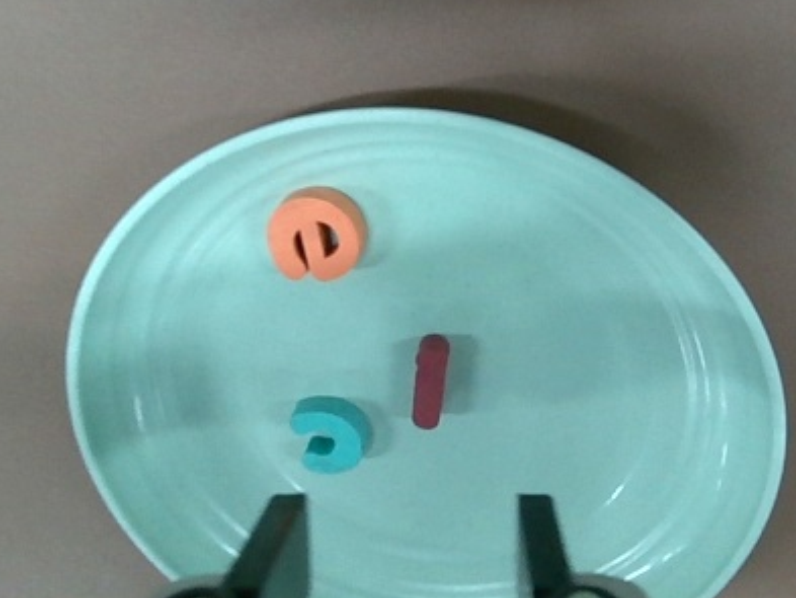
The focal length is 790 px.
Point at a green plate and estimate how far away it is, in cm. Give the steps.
Location: (677, 353)
Edges: (126, 216), (731, 577)
Span in pixels = √((731 − 126)² + (577 − 216)²) = 705 px
Physical span ≈ 19.2 cm
Depth = focal length × physical span / span in pixels = 790 × 19.2 / 705 = 21.5 cm
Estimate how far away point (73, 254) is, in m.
0.228
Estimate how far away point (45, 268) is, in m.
0.231
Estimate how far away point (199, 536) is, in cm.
24.7
